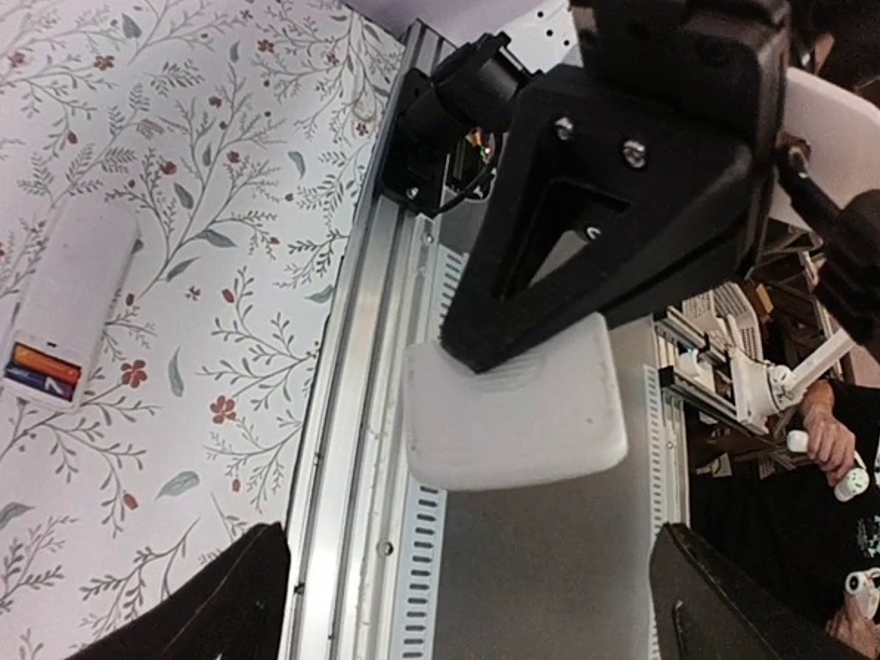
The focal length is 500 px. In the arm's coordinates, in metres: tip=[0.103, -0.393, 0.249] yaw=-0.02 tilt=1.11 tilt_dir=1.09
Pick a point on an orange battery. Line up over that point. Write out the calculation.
Orange battery: pixel (34, 361)
Where the gripper would land: (200, 528)
Offset right in the picture: about -0.120 m
Offset up in the picture: about 0.070 m
Picture right, in the arm's axes = (cos(yaw), sin(yaw)) = (cos(-0.02), sin(-0.02)) = (1.000, -0.020)
Picture up, in the arm's axes = (-sin(yaw), cos(yaw)) = (0.020, 1.000)
Move = offset right * picture right + offset up * picture up = -0.120 * (1.000, -0.020) + 0.070 * (0.020, 1.000) = (-0.119, 0.072) m
New position = tip + move = (0.103, -0.393) + (-0.119, 0.072) = (-0.016, -0.321) m
Distance to move = sqrt((-0.119)^2 + 0.072^2) = 0.139 m
Lined up before the move (within 0.02 m)? 0.139 >= 0.02, so no
